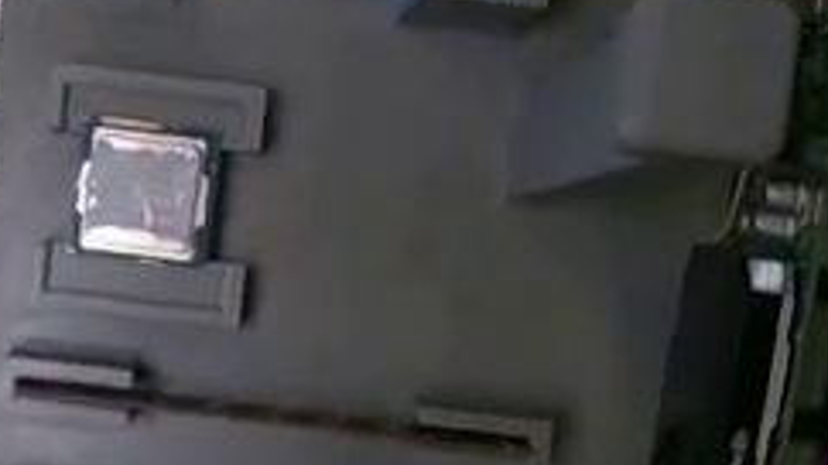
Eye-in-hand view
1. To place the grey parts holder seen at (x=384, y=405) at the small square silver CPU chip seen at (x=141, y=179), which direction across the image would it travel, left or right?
left
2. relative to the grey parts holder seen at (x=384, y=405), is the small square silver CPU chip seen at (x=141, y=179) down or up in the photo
up
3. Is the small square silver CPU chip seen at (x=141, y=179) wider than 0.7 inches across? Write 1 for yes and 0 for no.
1
